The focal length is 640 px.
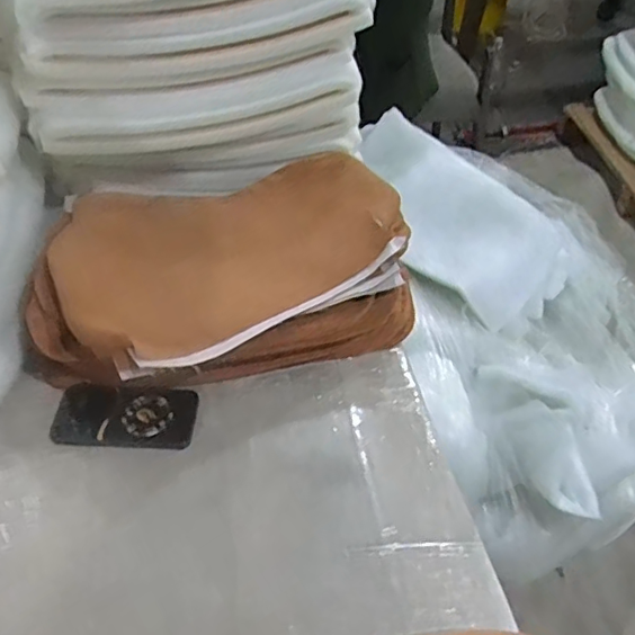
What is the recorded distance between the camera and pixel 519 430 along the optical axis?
1.142 m

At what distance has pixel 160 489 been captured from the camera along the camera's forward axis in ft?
2.316

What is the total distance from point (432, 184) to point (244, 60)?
59.2 centimetres

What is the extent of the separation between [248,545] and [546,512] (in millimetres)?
665

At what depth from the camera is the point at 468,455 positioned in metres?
1.153

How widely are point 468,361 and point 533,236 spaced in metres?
0.324

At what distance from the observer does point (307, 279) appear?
79.5 centimetres

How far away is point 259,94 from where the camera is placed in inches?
36.36

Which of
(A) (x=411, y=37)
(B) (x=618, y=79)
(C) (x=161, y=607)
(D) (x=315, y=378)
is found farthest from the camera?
(B) (x=618, y=79)

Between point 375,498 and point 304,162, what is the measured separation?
18.45 inches

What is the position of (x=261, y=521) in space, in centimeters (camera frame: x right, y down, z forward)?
(-6.0, 21.8, 68.6)

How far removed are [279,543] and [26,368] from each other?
399 mm

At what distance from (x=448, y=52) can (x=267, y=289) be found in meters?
1.528

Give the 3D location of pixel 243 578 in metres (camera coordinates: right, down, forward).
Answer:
(-0.075, 0.264, 0.650)

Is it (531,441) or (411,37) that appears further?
(411,37)

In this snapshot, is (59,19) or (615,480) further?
(615,480)

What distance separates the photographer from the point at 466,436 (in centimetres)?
115.4

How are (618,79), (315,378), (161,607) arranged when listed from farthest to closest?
(618,79) > (315,378) > (161,607)

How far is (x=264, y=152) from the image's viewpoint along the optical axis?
984 mm

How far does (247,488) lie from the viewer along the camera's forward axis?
0.709 meters

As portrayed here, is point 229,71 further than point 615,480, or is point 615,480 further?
point 615,480

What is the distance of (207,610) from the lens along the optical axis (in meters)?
0.635

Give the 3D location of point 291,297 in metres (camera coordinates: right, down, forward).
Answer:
(-0.032, -0.024, 0.776)
